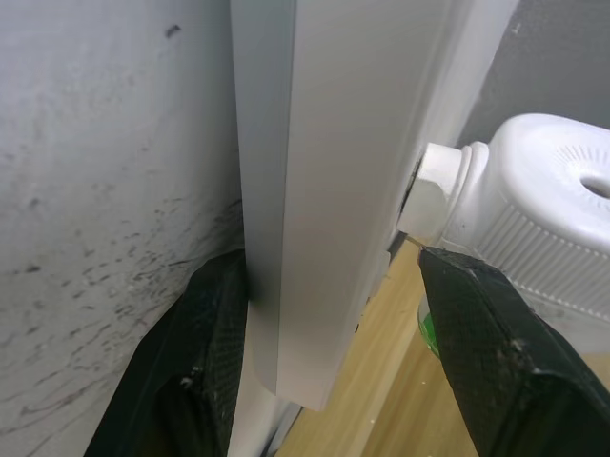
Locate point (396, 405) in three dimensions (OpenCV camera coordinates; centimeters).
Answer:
(8.0, 15.0, 31.6)

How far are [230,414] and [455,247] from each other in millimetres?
73

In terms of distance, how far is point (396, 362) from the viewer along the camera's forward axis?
34.2cm

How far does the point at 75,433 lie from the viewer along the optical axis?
0.079 metres

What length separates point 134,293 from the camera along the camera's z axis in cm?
7.4

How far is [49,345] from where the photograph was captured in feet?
0.214

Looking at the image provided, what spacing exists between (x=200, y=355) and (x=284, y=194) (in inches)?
1.22

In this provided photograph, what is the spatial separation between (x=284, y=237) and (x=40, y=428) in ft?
0.190

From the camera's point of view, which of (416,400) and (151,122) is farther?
(416,400)

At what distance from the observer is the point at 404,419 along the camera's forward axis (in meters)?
0.307

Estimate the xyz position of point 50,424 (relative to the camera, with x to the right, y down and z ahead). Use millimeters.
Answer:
(-48, 38, 72)

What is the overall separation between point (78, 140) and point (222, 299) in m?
0.036

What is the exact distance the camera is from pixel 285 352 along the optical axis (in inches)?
4.33

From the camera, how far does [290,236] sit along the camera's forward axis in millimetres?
76

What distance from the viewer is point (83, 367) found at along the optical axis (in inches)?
2.96

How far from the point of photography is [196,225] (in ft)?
0.265

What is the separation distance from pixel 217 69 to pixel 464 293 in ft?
0.203

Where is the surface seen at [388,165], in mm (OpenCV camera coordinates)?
(14, -10, 60)

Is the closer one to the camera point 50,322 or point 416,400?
point 50,322
